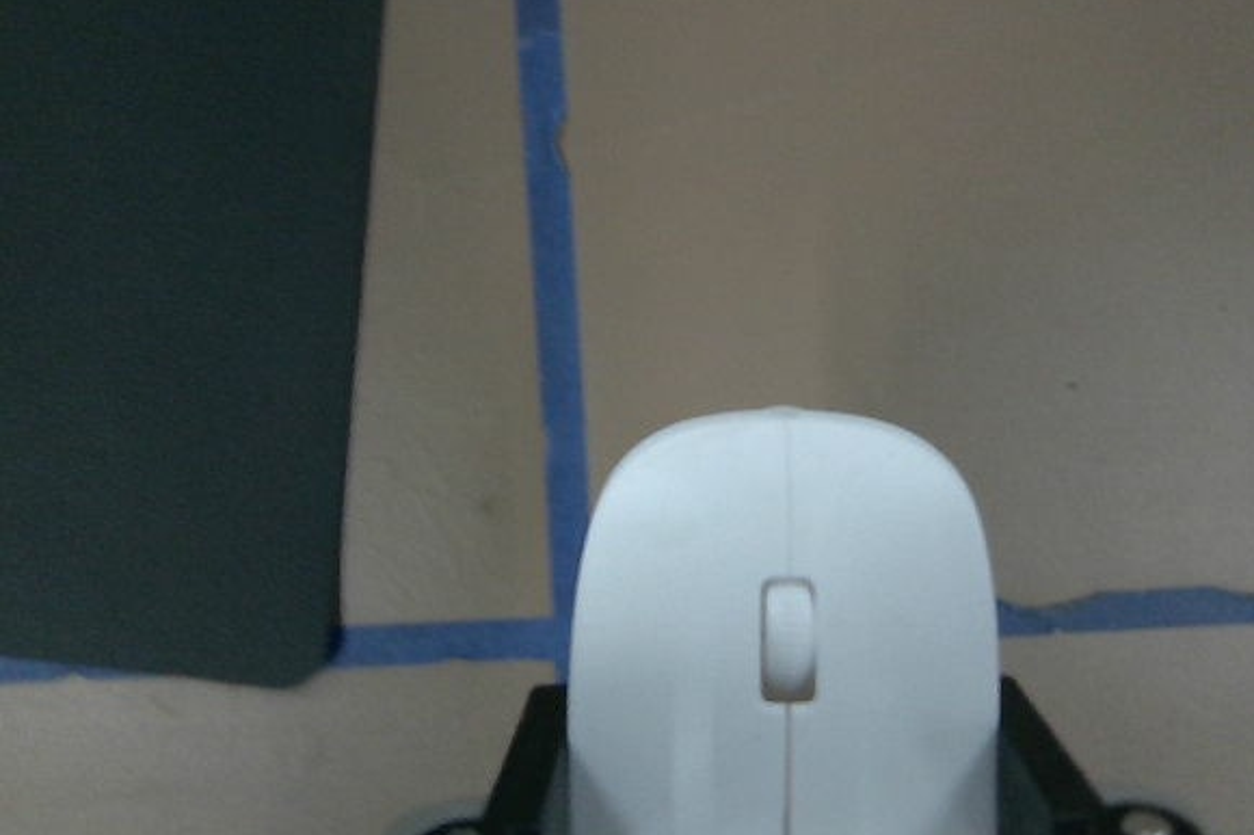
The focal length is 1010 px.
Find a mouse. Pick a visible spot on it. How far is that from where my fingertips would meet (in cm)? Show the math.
Where the fingertips would meet: at (770, 730), depth ~ 16.0 cm
Mouse: at (785, 676), depth ~ 13.0 cm
Forward = object depth - fingertip depth = 13.0 - 16.0 = -3.0 cm
Right of the fingertips ~ 0.0 cm
Down from the fingertips ~ -1.8 cm
Distance = sqrt(forward**2 + right**2 + down**2) = sqrt((-3.0)**2 + 0.0**2 + (-1.8)**2) = 3.5 cm
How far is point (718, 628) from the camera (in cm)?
13.1
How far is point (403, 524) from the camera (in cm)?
23.2
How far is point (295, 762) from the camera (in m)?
0.24
